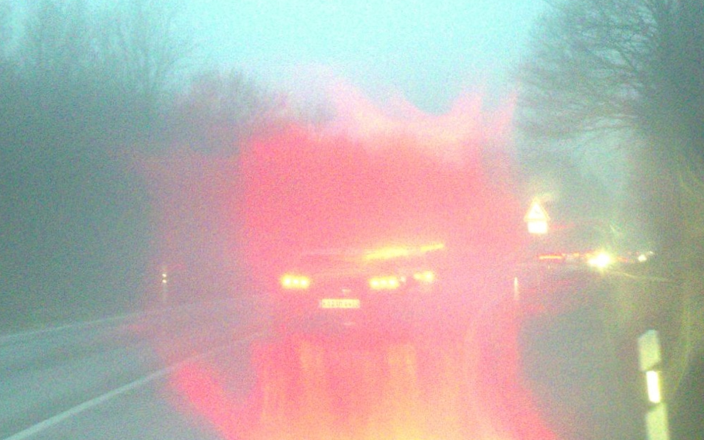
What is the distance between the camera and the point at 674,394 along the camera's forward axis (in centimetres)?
1458

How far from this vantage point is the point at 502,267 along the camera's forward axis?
78324 mm

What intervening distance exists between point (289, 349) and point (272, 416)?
2.83 ft

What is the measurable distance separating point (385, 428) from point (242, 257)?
2730mm

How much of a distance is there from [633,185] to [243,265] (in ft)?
161

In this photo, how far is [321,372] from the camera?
2984 centimetres

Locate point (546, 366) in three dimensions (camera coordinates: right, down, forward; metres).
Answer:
(1.16, 0.87, 14.54)

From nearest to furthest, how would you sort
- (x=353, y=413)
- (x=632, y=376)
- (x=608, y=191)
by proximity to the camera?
(x=632, y=376)
(x=353, y=413)
(x=608, y=191)

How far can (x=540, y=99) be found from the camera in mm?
78216

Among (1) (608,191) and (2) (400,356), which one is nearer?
(2) (400,356)

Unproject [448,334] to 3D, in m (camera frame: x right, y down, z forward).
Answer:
(1.19, 1.39, 29.81)

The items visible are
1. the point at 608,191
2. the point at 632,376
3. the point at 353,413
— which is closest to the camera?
the point at 632,376

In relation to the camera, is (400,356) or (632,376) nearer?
(632,376)

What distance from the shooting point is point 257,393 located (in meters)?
29.8

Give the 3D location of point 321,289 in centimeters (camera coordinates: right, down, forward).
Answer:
(-37, 85, 2978)

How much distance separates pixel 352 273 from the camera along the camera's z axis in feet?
97.8

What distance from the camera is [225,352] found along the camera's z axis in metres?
29.8

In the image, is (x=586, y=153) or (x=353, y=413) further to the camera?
(x=586, y=153)

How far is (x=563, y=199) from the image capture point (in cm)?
7821

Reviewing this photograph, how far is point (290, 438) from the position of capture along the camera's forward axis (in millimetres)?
29700

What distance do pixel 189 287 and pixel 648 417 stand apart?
50.8 m

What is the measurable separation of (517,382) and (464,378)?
15127 mm

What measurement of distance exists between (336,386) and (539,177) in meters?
49.1
